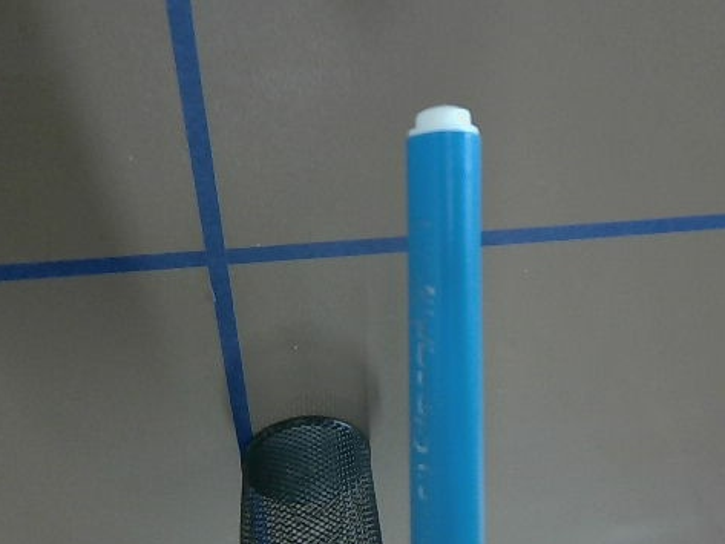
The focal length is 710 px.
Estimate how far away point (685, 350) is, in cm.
45.0
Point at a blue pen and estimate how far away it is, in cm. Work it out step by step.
Pixel: (443, 140)
Endpoints: (410, 358), (482, 358)
Apparent span = 482 − 410 = 72 px
Real span ≈ 1.3 cm
Depth = focal length × real span ÷ apparent span = 710 × 1.3 ÷ 72 = 12.8 cm
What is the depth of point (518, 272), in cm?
39.5
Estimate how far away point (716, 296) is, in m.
0.428
